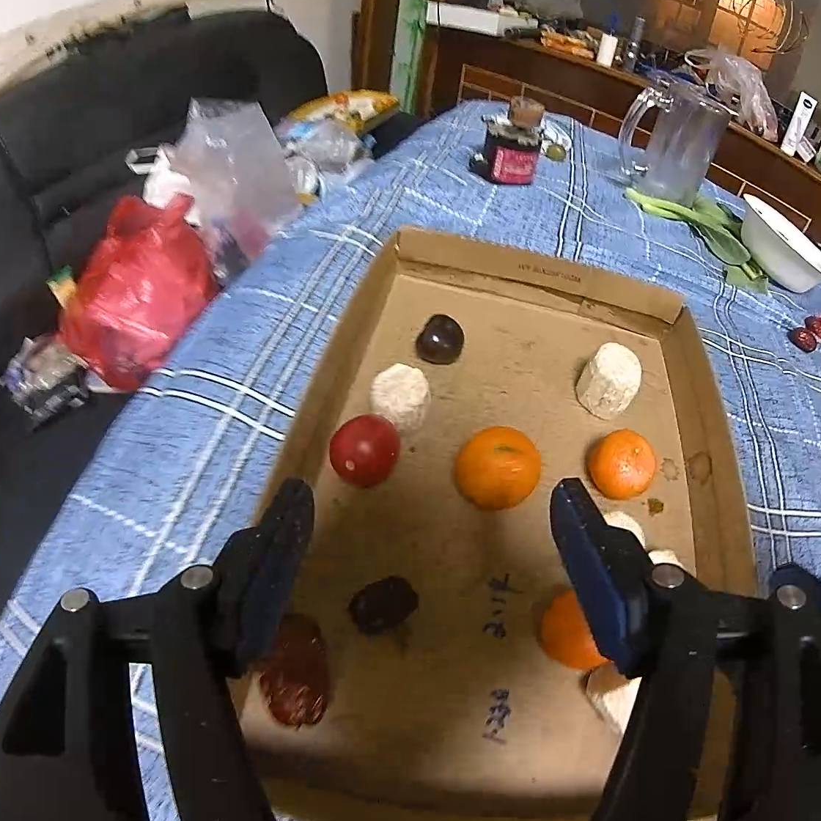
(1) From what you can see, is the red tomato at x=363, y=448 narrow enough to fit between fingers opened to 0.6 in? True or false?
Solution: false
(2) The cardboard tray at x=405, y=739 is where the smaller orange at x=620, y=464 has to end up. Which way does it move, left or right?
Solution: left
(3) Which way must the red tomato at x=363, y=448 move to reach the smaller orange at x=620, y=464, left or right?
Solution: right
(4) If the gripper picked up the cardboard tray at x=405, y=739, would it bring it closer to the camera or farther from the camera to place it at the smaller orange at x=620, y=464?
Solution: farther
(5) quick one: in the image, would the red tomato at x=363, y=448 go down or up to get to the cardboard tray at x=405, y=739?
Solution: down
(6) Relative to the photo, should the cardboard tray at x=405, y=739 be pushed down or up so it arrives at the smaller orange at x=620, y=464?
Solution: up
